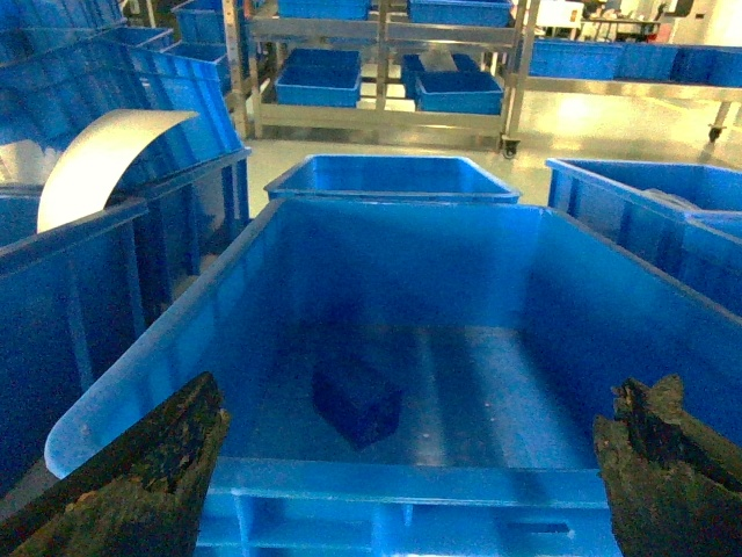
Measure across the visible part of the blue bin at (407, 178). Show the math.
Actual size ~ 32.1 cm
Edges: (280, 176), (500, 180)
Size in pixels = sqrt((500 - 280)**2 + (180 - 176)**2) = 220 px
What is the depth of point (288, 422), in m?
0.42
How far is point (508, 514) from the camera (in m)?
0.15
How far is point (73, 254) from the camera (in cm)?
38.7
